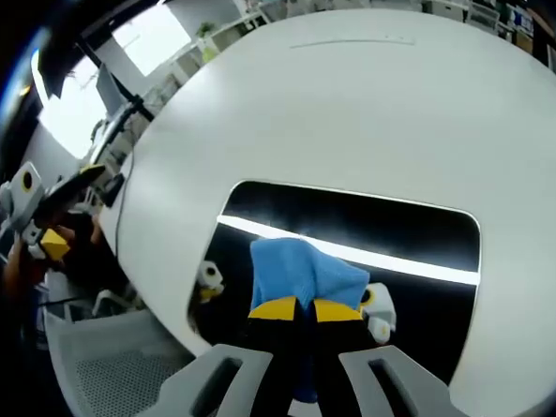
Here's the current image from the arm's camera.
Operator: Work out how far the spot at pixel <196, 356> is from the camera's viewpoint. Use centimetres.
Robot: 14.0 centimetres.
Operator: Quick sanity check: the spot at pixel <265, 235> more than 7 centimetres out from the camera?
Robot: Yes.
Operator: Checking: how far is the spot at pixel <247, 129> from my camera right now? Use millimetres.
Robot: 248 millimetres.
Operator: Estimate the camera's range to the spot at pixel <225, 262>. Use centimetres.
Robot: 16.7 centimetres.
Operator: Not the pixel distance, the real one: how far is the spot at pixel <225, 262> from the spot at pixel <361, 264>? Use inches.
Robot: 4.4 inches.
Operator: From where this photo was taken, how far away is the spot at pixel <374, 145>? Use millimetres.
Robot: 162 millimetres.
